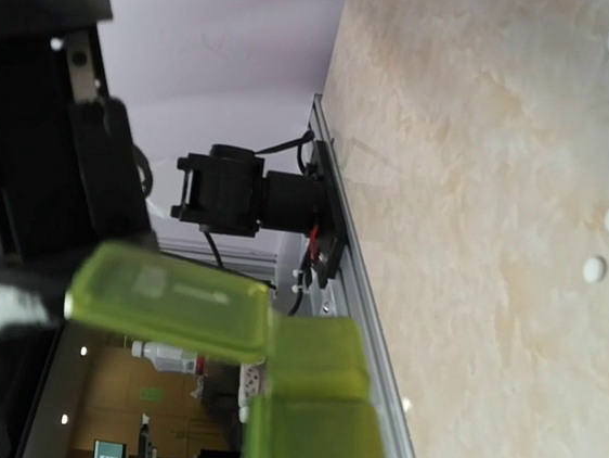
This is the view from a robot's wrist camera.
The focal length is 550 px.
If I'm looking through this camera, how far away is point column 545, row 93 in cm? Seen from the camera, point column 545, row 93 lies at a depth of 21.2 cm.
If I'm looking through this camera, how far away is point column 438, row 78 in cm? Seen from the camera, point column 438, row 78 lies at a depth of 32.7 cm.
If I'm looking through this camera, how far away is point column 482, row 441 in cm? Seen from the camera, point column 482, row 441 lies at a depth of 22.7 cm.
